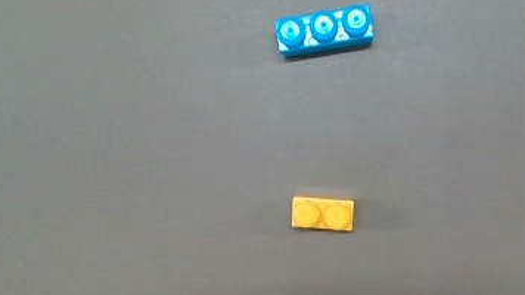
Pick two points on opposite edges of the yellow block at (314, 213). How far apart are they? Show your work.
True span: about 6.2 cm
Edge pixels: (293, 212), (353, 216)
Span in pixels = sqrt((353 - 293)^2 + (216 - 212)^2) = 60 px
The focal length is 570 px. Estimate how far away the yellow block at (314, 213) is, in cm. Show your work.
Distance = focal length * true span / span in pixels = 570 * 6.2 / 60 = 58.9 cm
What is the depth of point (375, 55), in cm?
59.5
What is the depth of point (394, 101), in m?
0.603
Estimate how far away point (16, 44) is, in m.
0.594
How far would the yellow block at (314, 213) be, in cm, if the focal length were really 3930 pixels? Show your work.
Distance = focal length * true span / span in pixels = 3930 * 6.2 / 60 = 406.1 cm
